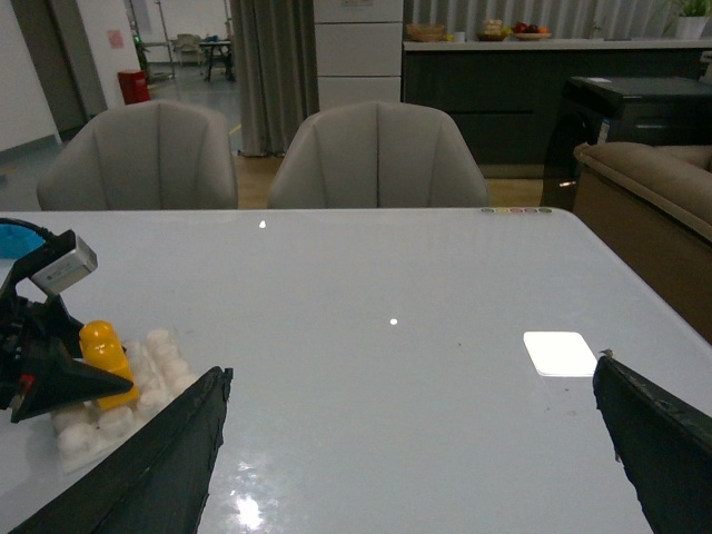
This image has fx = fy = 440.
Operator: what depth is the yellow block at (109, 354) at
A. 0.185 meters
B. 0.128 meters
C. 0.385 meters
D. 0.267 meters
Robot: C. 0.385 meters
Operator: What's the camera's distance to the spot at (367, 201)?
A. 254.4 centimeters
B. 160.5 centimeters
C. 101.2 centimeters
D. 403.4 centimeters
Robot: C. 101.2 centimeters
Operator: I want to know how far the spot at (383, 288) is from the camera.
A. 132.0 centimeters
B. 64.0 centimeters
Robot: B. 64.0 centimeters
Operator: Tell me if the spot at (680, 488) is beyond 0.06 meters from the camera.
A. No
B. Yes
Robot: B. Yes
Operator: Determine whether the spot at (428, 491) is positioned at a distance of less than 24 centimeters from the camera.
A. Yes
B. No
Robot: B. No
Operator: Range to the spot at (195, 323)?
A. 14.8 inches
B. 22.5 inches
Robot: B. 22.5 inches
